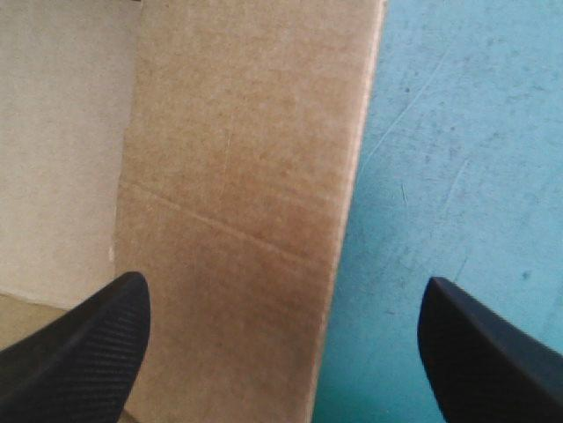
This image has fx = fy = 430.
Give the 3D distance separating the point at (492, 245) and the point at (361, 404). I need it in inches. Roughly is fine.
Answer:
My estimate is 4 inches.
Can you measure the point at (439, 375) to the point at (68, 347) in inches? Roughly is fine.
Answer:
About 3 inches.
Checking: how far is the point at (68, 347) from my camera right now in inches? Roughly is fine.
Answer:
It's about 3 inches away.
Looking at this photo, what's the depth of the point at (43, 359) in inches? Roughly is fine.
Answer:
3 inches from the camera.
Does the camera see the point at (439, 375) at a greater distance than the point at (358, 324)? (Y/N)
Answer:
N
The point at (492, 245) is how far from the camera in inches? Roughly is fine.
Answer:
I'd estimate 9 inches.
